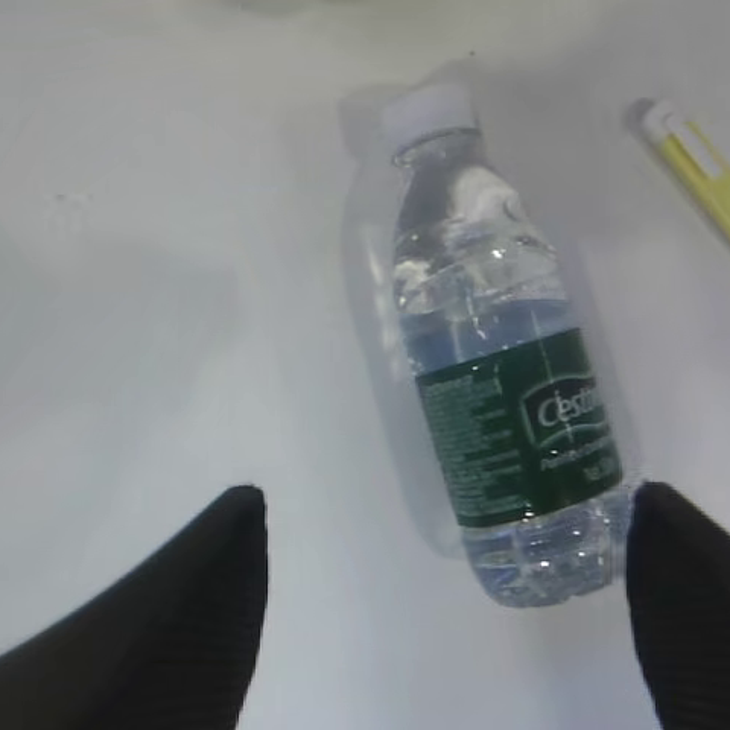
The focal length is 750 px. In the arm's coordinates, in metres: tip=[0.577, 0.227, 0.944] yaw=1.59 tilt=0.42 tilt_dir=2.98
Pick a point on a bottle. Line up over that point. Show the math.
Bottle: at (491, 335)
Where the gripper would land: (406, 440)
Gap right in the image ~ 0.024 m
Gap up in the image ~ 0.039 m
Image right, in the arm's axes = (cos(yaw), sin(yaw)) = (cos(1.59), sin(1.59)) = (-0.019, 1.000)
Image up, in the arm's axes = (-sin(yaw), cos(yaw)) = (-1.000, -0.019)
Move = gap right * image right + gap up * image up = 0.024 * (-0.019, 1.000) + 0.039 * (-1.000, -0.019) = (-0.039, 0.023) m
Goal = tip + move = (0.577, 0.227) + (-0.039, 0.023) = (0.538, 0.250) m
Length of the move = sqrt((-0.039)**2 + 0.023**2) = 0.045 m
Lined up before the move (within 0.02 m)? 0.045 >= 0.02, so no
